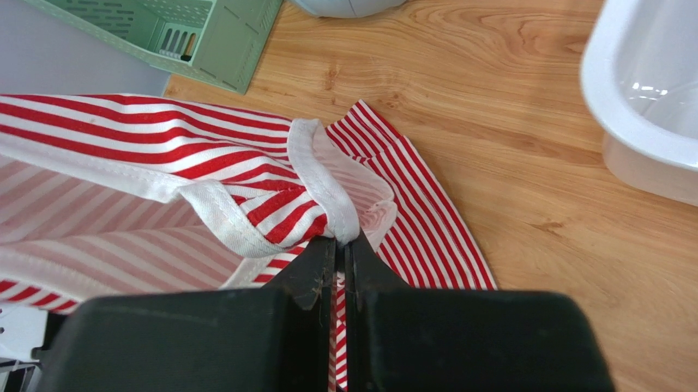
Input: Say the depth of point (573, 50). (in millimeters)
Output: About 300 mm.
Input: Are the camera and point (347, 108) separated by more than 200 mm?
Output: Yes.
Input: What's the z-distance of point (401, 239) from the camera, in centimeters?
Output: I'd say 32.7 cm.
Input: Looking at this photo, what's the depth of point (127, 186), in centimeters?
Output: Its depth is about 15.2 cm.
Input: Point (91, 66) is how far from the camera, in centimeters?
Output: It's 55.1 cm away.
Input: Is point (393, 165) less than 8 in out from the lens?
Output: No.
